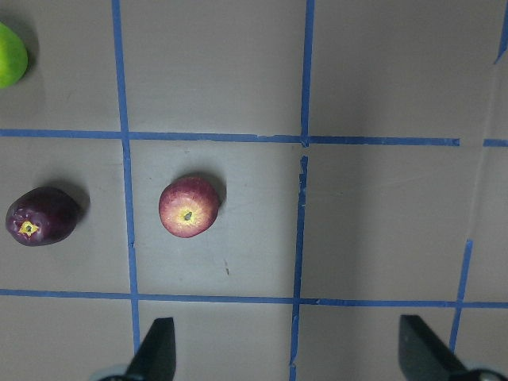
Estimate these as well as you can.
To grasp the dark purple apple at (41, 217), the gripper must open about 80mm.
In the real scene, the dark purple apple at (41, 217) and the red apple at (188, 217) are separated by 175mm, point to point.
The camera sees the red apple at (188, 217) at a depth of 453mm.
